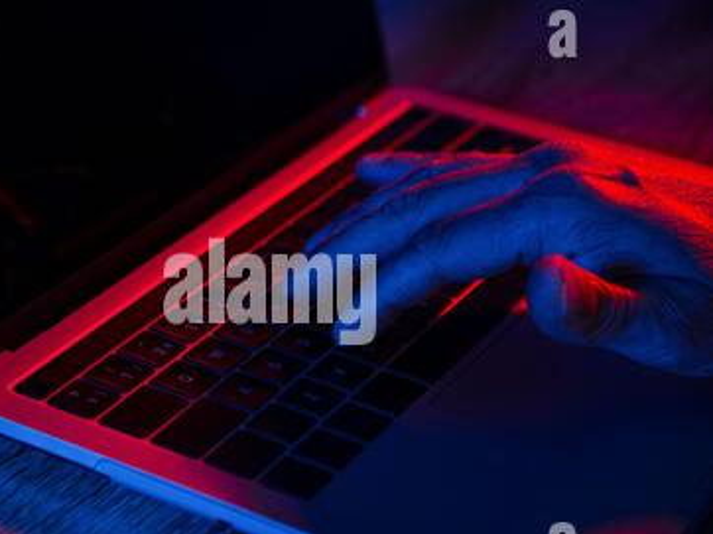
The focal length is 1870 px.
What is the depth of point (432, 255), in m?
0.75
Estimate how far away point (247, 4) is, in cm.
89.4
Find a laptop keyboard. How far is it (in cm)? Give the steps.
Pixel: (278, 369)
Endpoints: (81, 420), (530, 144)
Span in pixels = √((530 − 81)² + (420 − 144)²) = 527 px
Physical span ≈ 21.0 cm
Depth = focal length × physical span ÷ span in pixels = 1870 × 21.0 ÷ 527 = 74.5 cm
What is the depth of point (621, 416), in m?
0.71
